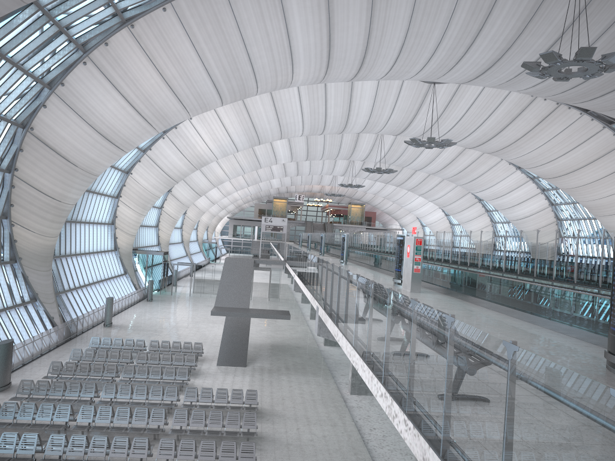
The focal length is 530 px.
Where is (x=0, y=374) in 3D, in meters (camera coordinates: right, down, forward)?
(-11.38, 5.35, 19.73)

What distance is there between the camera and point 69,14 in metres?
20.4

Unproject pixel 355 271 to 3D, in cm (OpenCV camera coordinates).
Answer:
(240, 204, 2639)

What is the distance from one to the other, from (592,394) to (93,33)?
24.3m

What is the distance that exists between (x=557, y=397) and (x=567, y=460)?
0.89 feet

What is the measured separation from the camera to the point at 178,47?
24.8 meters

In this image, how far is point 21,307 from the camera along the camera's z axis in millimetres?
26598

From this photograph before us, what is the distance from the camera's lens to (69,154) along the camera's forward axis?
26915mm

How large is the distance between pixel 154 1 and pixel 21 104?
7.30 meters

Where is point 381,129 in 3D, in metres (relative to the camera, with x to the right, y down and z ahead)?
(6.87, -9.37, 49.31)

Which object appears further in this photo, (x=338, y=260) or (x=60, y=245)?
(x=338, y=260)

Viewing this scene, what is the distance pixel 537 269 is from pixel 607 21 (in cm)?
1792

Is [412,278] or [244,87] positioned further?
[244,87]

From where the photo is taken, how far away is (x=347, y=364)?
2842 centimetres

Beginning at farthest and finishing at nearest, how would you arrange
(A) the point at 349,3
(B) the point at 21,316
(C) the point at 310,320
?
(C) the point at 310,320, (B) the point at 21,316, (A) the point at 349,3

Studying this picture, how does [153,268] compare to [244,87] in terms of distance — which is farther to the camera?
[153,268]

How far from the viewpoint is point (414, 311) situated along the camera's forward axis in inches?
191

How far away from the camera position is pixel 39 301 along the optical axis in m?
28.3

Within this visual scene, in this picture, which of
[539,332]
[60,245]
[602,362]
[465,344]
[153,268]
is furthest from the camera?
[153,268]

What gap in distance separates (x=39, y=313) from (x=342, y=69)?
21.3 metres

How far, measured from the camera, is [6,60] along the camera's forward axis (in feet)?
65.0

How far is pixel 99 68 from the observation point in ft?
79.4

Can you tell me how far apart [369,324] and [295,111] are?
128 feet
